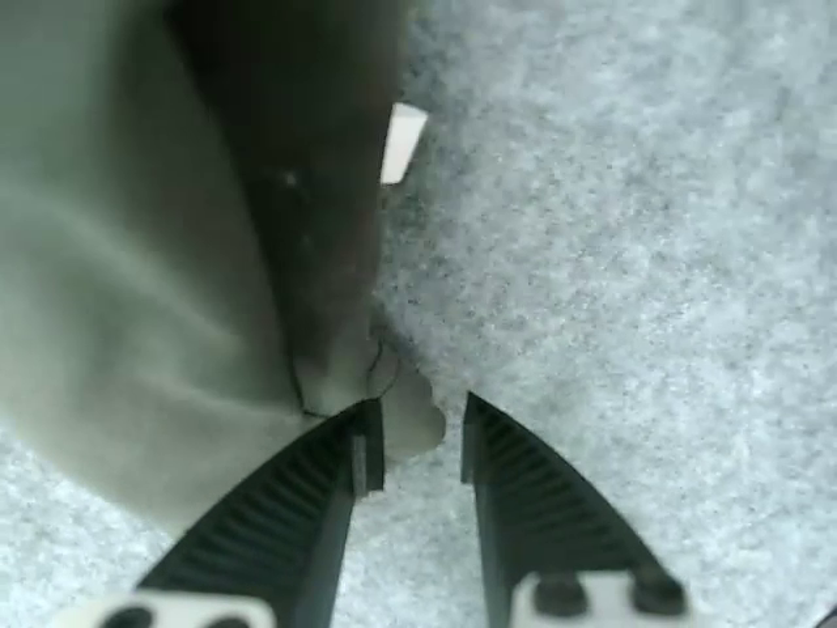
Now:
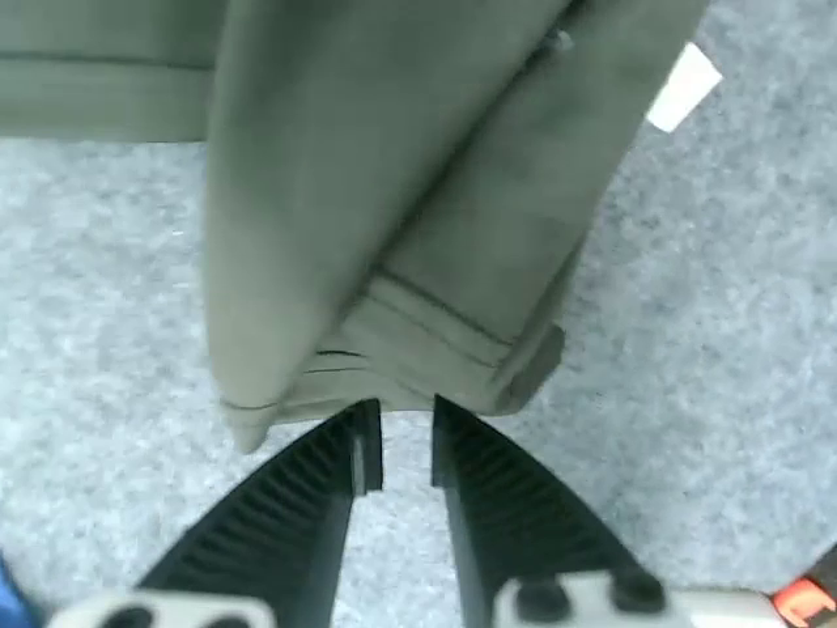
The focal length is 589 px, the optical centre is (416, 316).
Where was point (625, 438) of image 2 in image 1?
hidden
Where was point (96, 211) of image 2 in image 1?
out of view
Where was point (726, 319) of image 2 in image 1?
[633, 410]
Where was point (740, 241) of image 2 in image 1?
[628, 328]
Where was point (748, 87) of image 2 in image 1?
[595, 168]
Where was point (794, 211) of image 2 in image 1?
[684, 289]
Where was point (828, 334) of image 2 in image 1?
[758, 409]
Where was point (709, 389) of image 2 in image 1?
[633, 481]
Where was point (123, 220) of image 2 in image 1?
out of view
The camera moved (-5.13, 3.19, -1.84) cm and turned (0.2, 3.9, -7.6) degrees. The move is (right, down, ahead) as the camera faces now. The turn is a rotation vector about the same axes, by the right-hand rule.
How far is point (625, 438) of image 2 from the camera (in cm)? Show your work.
Match in image 1: hidden, so can't triangulate
Estimated depth ≈ 20.1 cm
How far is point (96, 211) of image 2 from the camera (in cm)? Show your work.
Match in image 1: out of view, so can't triangulate
Estimated depth ≈ 16.2 cm
